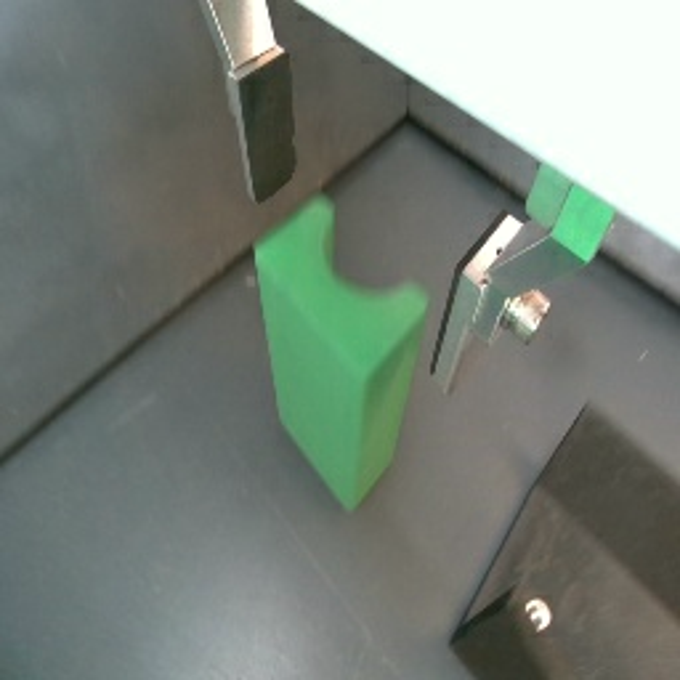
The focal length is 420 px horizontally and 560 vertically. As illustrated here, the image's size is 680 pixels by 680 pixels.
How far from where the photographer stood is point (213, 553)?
20.4 centimetres

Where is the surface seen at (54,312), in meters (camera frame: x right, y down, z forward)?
(-0.153, -0.012, 0.227)

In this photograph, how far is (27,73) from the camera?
0.215m

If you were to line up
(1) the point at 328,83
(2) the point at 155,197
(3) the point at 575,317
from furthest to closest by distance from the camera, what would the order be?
(1) the point at 328,83
(3) the point at 575,317
(2) the point at 155,197

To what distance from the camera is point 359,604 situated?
0.195 meters

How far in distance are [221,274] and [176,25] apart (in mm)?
118

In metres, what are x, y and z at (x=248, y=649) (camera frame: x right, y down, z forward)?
(-0.038, 0.105, 0.186)

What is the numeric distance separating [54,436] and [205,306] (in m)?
0.102

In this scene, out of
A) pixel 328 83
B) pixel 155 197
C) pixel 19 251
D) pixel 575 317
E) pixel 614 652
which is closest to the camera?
pixel 614 652

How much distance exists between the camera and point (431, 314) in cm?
27.2

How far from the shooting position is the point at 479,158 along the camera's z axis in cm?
32.7

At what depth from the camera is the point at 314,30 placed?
11.91 inches

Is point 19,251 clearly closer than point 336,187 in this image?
Yes

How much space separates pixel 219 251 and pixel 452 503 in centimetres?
18.5

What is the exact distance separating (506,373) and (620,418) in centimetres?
6.6

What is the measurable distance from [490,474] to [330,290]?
133 millimetres

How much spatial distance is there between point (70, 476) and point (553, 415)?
0.271 m

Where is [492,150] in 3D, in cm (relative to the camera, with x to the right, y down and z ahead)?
(12.5, -11.1, 32.2)

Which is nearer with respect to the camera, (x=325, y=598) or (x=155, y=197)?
(x=325, y=598)

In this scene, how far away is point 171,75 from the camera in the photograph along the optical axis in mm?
252

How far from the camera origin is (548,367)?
0.255 meters

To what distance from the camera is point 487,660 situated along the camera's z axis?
6.36 inches

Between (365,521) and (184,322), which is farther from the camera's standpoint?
(184,322)
